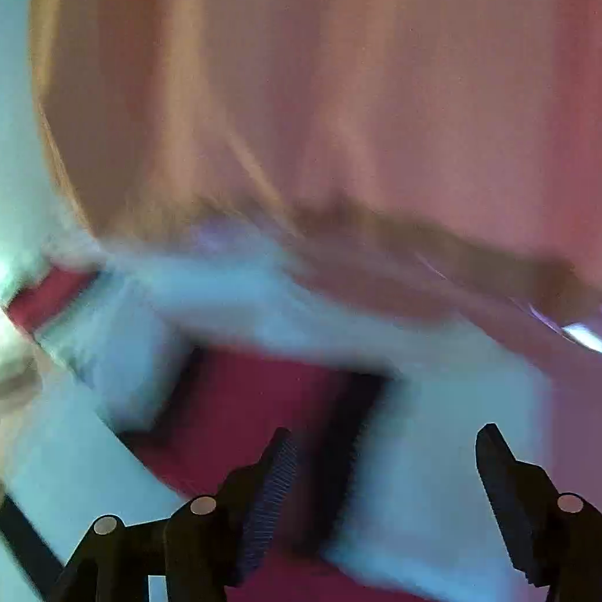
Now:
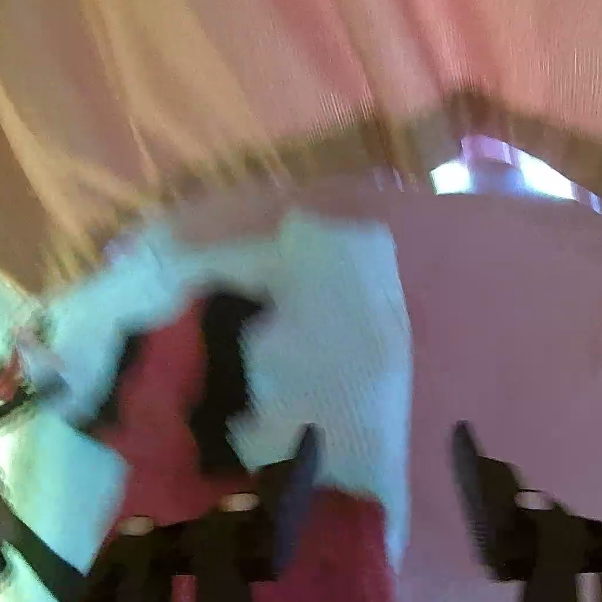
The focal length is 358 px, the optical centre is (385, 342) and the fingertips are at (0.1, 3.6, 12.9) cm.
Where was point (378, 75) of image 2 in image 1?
[593, 234]
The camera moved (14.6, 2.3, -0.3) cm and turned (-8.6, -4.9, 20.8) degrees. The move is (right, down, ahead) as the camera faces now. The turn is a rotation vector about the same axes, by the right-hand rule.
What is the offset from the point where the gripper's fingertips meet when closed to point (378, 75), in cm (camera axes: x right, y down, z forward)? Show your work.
Match in image 1: (593, 234)
Lens distortion: too large to triangulate
Depth by eye: about 21.9 cm
Right of the camera: about -0.6 cm
Down from the camera: about -20.5 cm
Offset = (right, down, depth) - fingertips = (-0.6, -20.5, 21.9) - (0.1, 3.6, 12.9) = (-0.7, -24.1, 9.0) cm
Between the fingers? no
